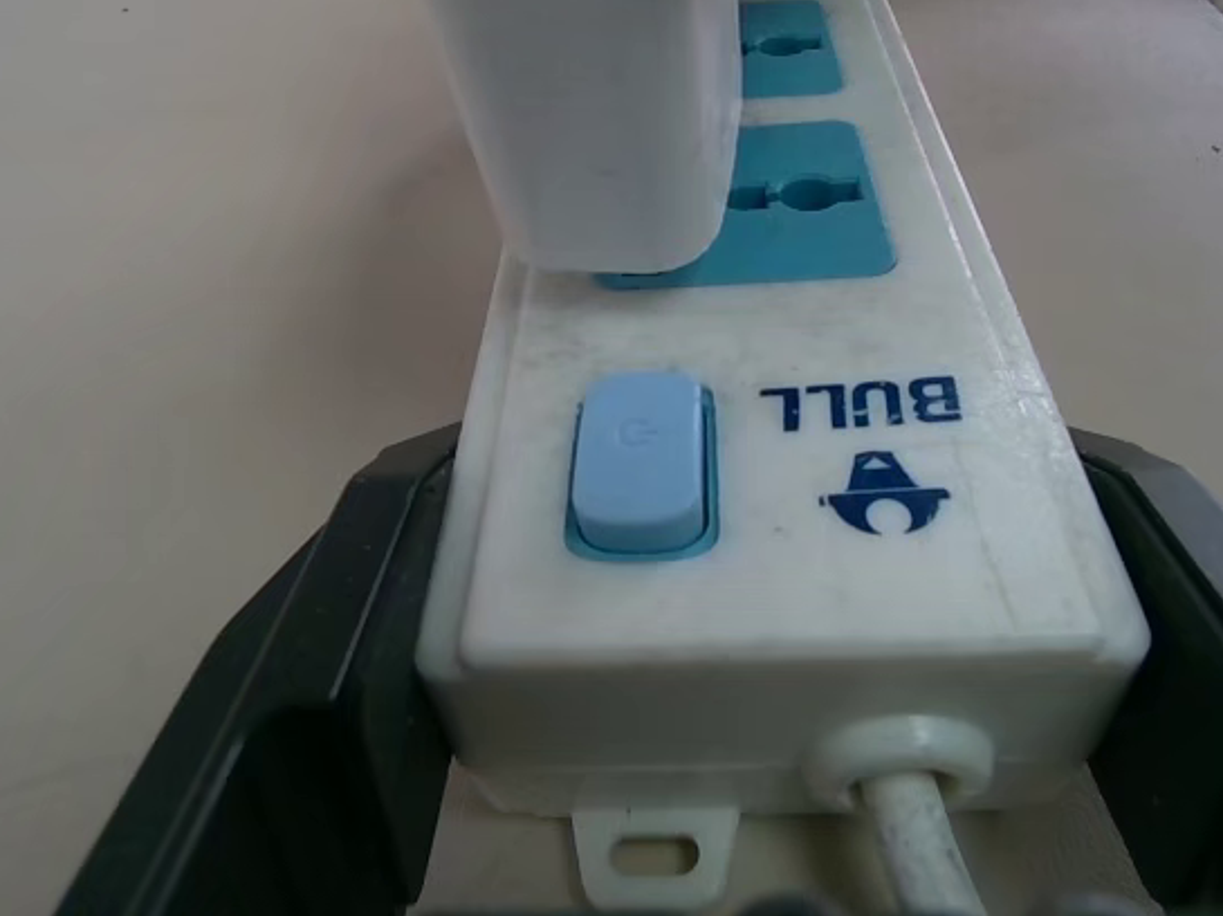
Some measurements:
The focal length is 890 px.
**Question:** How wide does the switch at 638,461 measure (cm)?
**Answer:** approx. 1 cm

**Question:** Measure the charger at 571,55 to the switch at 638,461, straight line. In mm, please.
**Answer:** approx. 32 mm

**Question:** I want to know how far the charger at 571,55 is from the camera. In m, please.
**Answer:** approx. 0.06 m

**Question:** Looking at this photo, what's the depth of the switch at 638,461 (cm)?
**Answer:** approx. 7 cm

